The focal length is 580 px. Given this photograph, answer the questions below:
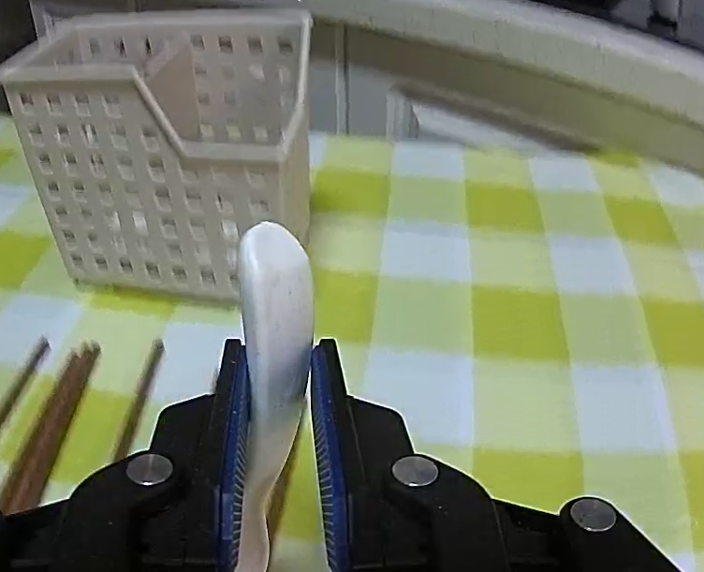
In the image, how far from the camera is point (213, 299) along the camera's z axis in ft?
1.074

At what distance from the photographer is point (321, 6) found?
0.558m

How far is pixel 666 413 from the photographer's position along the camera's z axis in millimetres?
280

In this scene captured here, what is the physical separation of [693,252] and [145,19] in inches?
16.04

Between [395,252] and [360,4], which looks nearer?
[395,252]

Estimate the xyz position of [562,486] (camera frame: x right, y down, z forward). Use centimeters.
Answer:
(10.1, 9.6, 25.2)

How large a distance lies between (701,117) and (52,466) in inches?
20.44

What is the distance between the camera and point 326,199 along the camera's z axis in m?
0.413

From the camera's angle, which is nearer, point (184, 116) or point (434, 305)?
point (184, 116)

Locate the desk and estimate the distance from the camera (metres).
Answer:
(550,350), 0.314 metres

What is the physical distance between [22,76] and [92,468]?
0.194 metres

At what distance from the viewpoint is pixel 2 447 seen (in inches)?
9.79

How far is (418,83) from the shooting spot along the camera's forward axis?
1.906 feet

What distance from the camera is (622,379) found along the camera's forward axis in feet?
0.977

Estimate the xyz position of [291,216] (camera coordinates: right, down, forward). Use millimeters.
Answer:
(-31, -35, 294)

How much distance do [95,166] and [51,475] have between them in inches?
6.26

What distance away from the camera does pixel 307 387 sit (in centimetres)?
12.5

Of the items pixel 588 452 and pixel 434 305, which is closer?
pixel 588 452

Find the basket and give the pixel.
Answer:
[166,152]
